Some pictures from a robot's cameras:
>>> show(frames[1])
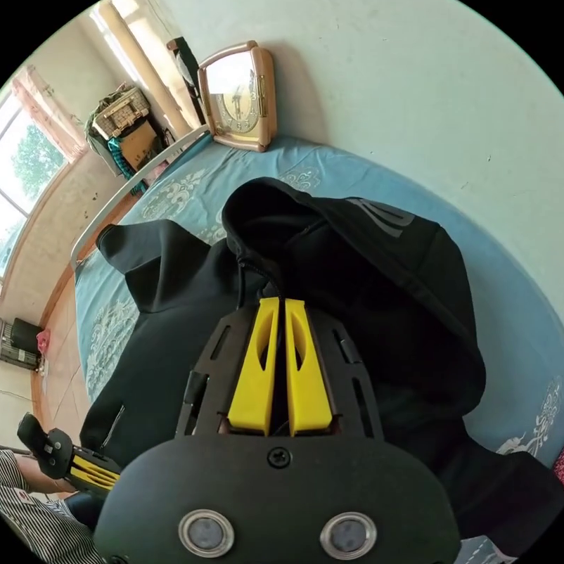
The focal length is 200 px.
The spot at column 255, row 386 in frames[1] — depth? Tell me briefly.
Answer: About 6.6 centimetres from the camera.
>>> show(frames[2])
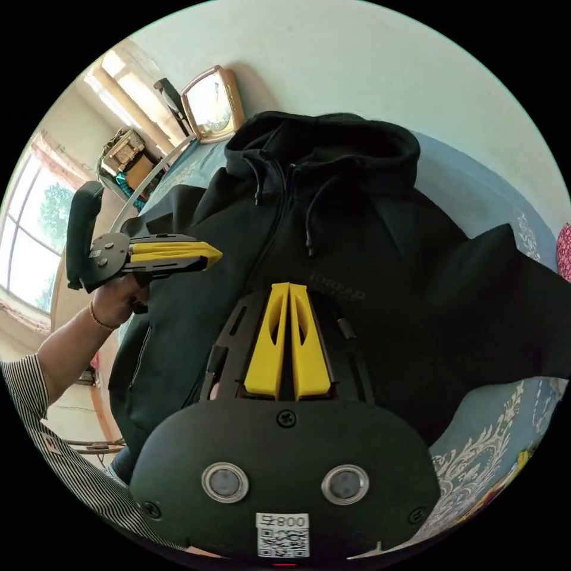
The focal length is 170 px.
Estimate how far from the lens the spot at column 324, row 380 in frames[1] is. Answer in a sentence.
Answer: That's 6.9 centimetres.
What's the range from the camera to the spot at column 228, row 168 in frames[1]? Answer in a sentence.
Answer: It's 53.3 centimetres away.
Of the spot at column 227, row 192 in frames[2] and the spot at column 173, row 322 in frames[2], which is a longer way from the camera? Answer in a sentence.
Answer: It's the spot at column 227, row 192 in frames[2].
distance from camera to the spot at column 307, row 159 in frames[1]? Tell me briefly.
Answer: 45.1 centimetres.
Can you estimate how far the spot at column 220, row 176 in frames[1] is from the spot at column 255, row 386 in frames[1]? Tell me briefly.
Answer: Roughly 59.7 centimetres in a straight line.
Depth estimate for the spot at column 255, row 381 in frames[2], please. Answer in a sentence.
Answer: The spot at column 255, row 381 in frames[2] sits about 6.1 centimetres away.
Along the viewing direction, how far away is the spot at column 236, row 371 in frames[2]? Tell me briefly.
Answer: Depth: 6.4 centimetres.
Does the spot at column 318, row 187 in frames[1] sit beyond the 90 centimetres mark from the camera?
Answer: no
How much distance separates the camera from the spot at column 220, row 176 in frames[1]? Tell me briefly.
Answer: Somewhere near 52.4 centimetres.
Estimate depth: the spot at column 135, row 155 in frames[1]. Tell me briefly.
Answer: Maybe 126.4 centimetres.
